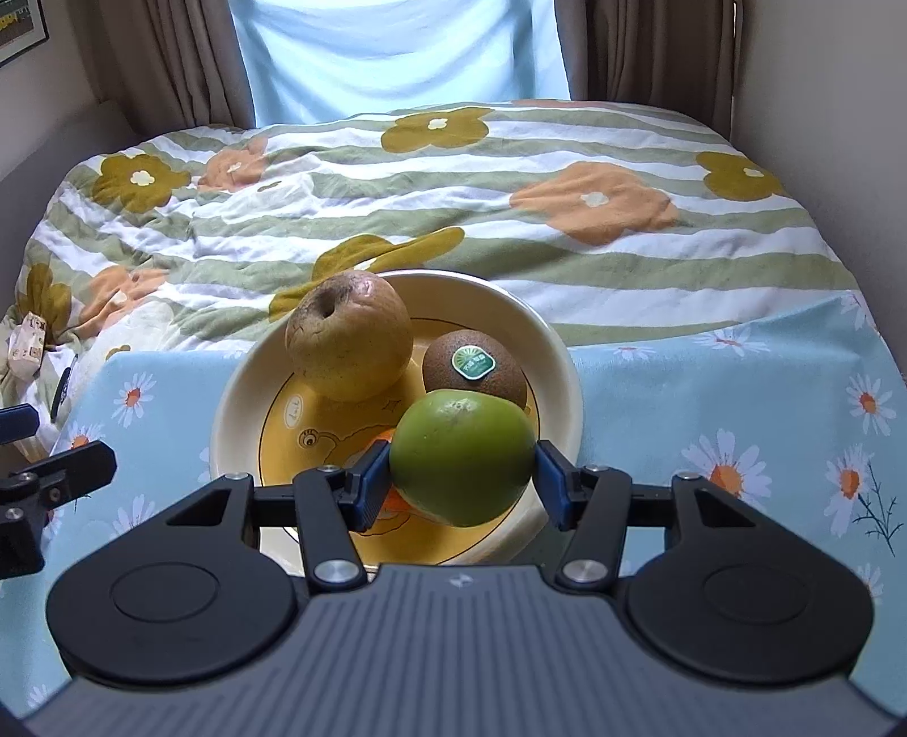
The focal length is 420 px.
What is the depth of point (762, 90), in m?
0.780
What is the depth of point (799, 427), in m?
0.199
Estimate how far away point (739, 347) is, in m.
0.251
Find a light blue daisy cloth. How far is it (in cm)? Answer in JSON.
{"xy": [788, 407], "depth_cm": 20.8}
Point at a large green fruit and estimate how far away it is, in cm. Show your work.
Position in the image: (461, 449)
Edge pixels: (393, 440), (530, 475)
Apparent span = sqrt((530 - 393)^2 + (475 - 440)^2) = 141 px
True span ≈ 4.3 cm
Distance = focal length * true span / apparent span = 420 * 4.3 / 141 = 12.8 cm
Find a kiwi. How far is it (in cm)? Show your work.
Position in the image: (505, 382)
Edge pixels: (424, 356), (523, 374)
Apparent span = sqrt((523 - 424)^2 + (374 - 356)^2) = 101 px
True span ≈ 5.3 cm
Distance = focal length * true span / apparent span = 420 * 5.3 / 101 = 22.0 cm
